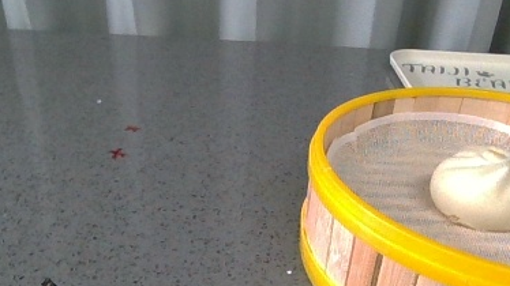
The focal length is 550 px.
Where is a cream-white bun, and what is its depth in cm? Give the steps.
Location: (482, 187)
Edge pixels: (484, 147), (484, 229)
Span in pixels = 229 - 147 = 82 px
Actual span: about 4.7 cm
Depth = focal length * actual span / span in pixels = 550 * 4.7 / 82 = 31.5 cm
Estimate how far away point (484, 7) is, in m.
0.686
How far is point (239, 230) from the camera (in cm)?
34.4
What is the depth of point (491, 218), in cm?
29.7
